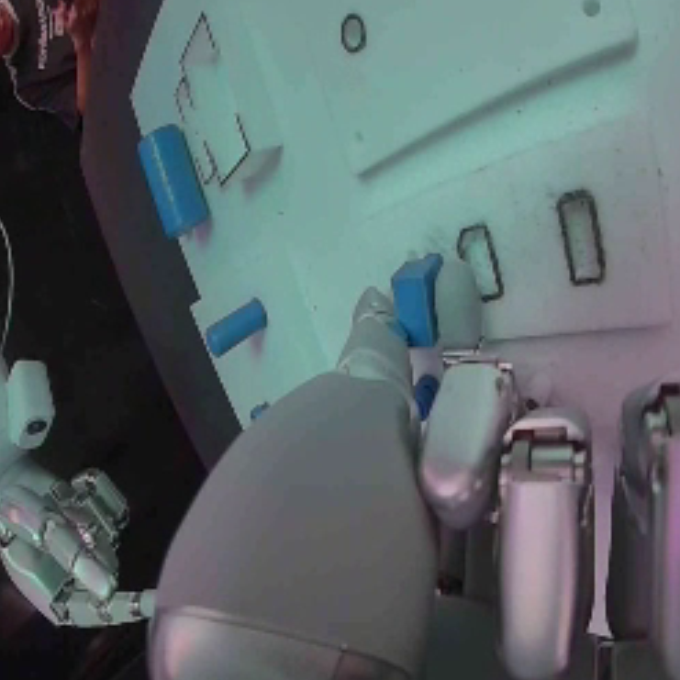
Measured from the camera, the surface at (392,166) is 6 inches away.
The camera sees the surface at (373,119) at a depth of 5 inches.
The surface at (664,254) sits 3 inches from the camera.
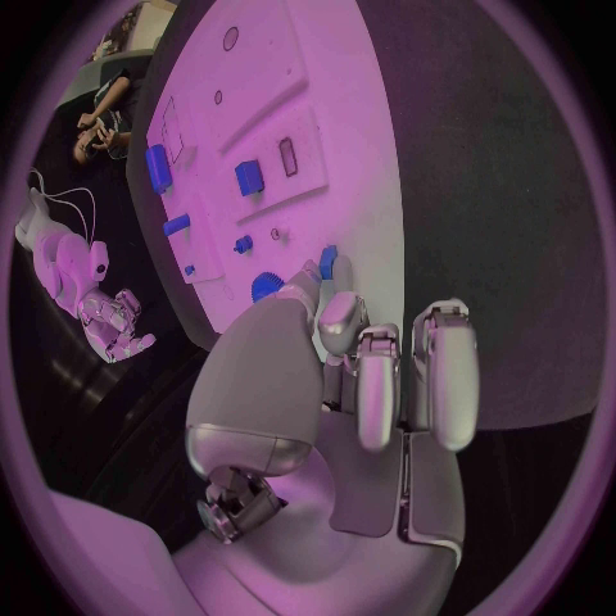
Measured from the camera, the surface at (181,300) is 17 inches away.
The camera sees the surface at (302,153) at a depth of 5 inches.
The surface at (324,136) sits 4 inches from the camera.
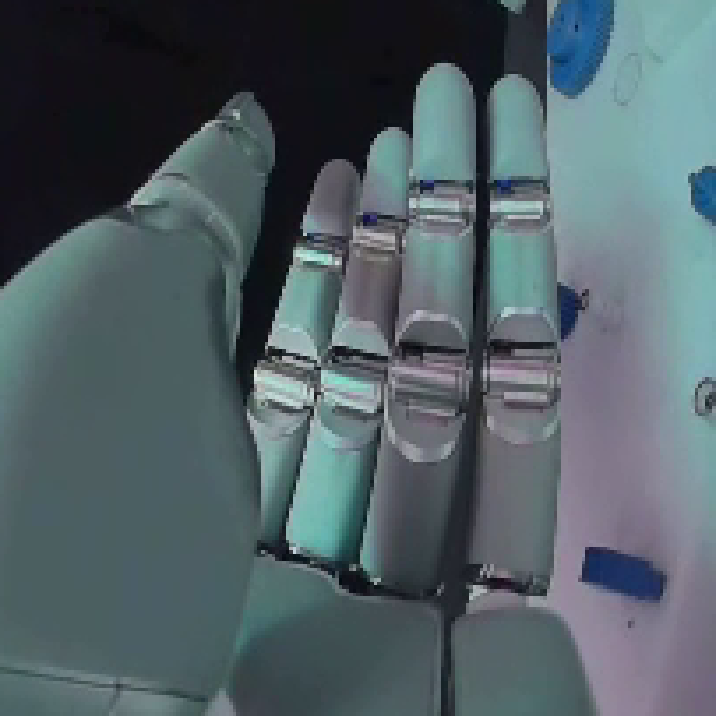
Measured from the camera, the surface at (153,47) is 24 inches away.
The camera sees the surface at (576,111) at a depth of 11 inches.
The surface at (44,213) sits 21 inches from the camera.
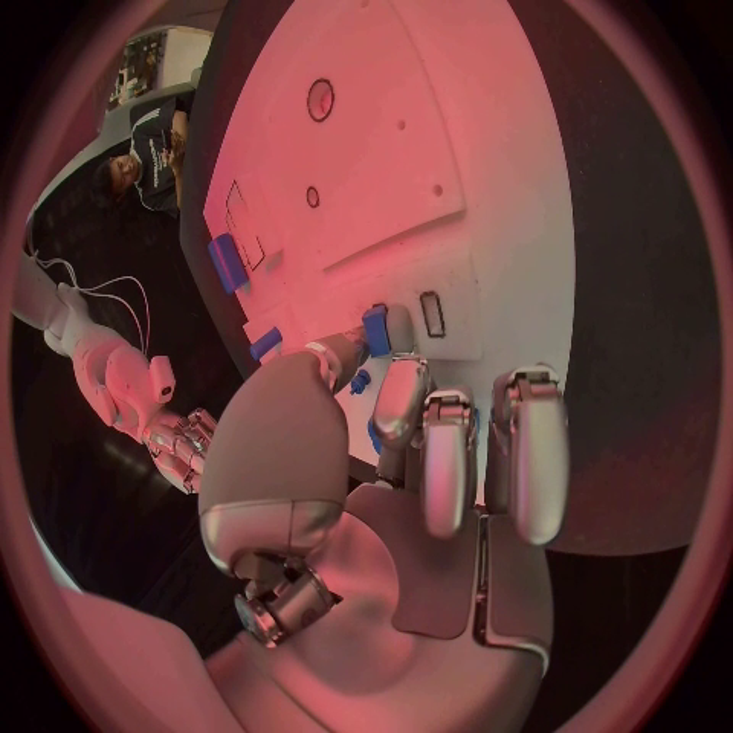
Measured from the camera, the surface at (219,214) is 8 inches away.
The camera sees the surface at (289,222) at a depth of 6 inches.
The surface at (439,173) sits 3 inches from the camera.
